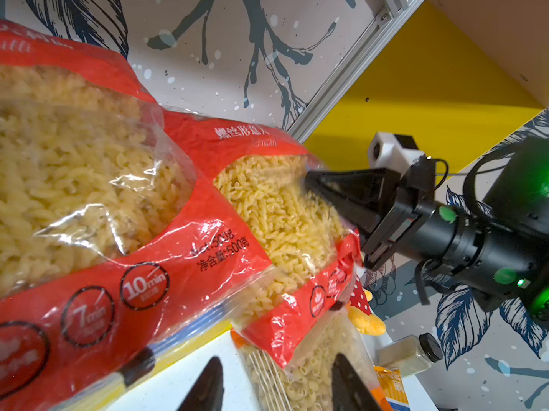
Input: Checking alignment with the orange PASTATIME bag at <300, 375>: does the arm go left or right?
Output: Pretty sure it's right.
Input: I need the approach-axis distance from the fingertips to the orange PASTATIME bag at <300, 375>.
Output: I'd say 0.135 m.
